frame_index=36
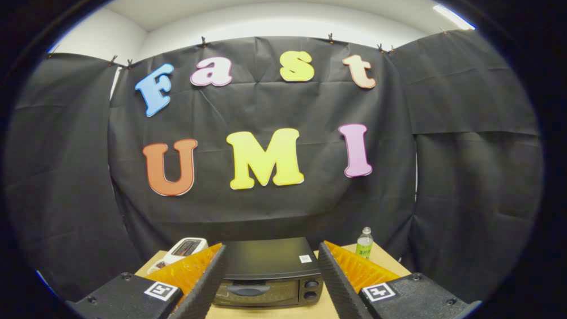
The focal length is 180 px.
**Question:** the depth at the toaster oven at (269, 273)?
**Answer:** 14.7 inches

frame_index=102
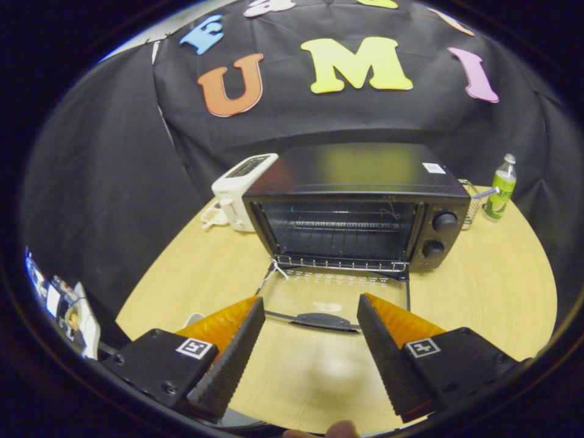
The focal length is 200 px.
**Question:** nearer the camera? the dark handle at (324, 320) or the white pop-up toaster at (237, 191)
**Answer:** the dark handle

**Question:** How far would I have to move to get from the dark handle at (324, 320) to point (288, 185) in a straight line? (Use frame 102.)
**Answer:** 9.4 inches

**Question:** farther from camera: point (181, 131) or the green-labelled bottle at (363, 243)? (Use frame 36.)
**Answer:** point (181, 131)

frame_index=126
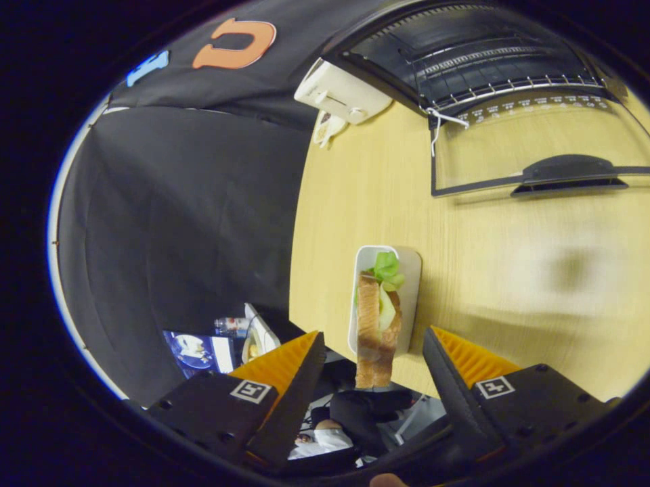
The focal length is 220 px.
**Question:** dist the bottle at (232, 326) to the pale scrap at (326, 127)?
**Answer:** 39.2 inches

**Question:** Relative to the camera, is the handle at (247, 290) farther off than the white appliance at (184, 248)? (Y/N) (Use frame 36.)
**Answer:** N

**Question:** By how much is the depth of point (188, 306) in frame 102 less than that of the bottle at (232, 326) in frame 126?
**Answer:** 22.6 inches

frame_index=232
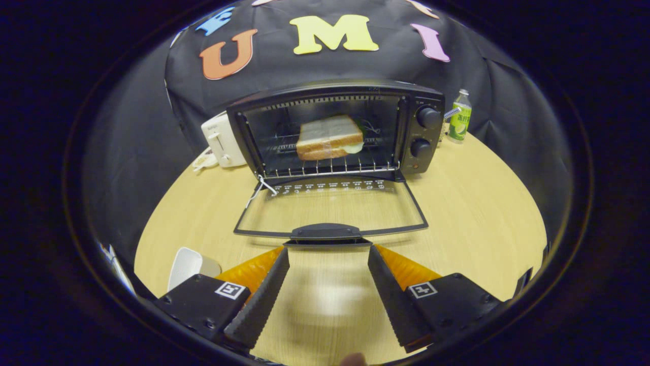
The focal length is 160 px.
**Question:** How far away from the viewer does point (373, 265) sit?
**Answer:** 4.9 inches

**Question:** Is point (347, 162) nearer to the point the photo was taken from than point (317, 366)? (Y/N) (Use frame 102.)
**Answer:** N

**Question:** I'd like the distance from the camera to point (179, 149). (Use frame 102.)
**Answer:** 30.5 inches

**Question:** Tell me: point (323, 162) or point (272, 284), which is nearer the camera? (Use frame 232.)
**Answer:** point (272, 284)

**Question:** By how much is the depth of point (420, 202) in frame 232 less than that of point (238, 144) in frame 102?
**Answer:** 18.1 inches

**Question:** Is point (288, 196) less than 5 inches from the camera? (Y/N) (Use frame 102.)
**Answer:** N

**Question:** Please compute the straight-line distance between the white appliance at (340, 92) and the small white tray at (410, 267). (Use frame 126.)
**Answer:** 12.5 inches

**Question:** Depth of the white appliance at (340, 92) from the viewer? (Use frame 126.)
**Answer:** 10.3 inches

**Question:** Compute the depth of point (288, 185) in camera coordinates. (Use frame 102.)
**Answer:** 11.1 inches

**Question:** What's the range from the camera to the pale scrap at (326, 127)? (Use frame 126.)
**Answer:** 18.4 inches

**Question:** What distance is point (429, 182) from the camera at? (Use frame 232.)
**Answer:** 11.0 inches

